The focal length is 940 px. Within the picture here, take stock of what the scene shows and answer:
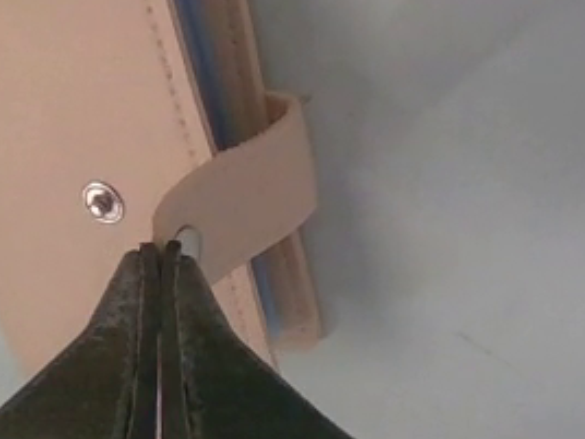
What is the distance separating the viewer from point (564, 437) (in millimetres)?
211

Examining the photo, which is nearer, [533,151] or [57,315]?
[533,151]

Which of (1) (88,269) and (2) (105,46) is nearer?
(2) (105,46)

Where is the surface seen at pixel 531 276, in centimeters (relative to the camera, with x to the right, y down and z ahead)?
(4.6, 1.1, 19.1)

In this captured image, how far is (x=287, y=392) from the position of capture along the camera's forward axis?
3.62 inches

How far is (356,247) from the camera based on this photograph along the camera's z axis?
0.199 metres

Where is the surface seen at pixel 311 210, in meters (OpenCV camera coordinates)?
(0.003, -0.002, 0.184)

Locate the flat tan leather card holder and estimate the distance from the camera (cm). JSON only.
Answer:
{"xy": [57, 105], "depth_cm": 16.8}

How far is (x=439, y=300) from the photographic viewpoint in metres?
0.200

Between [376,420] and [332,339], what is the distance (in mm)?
24

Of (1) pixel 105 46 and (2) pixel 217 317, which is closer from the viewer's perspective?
(2) pixel 217 317

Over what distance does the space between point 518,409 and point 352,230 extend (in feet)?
0.175

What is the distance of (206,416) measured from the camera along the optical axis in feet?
0.274

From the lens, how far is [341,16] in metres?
0.172

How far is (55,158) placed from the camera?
0.575 feet

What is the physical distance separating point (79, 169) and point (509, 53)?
0.263ft

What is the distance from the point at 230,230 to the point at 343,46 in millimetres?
41

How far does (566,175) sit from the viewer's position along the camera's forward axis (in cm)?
17.8
